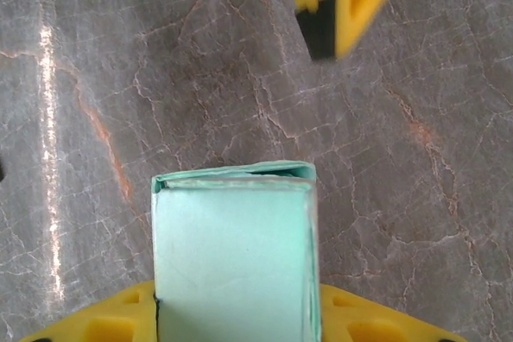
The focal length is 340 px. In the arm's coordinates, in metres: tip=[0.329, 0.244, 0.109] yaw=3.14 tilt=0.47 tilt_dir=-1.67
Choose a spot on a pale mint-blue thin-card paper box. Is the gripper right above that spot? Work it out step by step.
Pale mint-blue thin-card paper box: at (234, 228)
Where the gripper would land: (244, 302)
Gap right in the picture ≈ -0.003 m
Gap up in the picture ≈ 0.024 m
Picture right, in the arm's axes = (cos(yaw), sin(yaw)) = (cos(3.14), sin(3.14)) = (-1.000, 0.002)
Picture up, in the arm's axes = (-sin(yaw), cos(yaw)) = (-0.002, -1.000)
Move = gap right · picture right + gap up · picture up = -0.003 · (-1.000, 0.002) + 0.024 · (-0.002, -1.000) = (0.003, -0.024) m
New position = tip + move = (0.329, 0.244) + (0.003, -0.024) = (0.332, 0.220) m
Length of the move = √(0.003² + (-0.024)²) = 0.024 m
Lined up (within 0.02 m)? 0.024 ≥ 0.02, so no
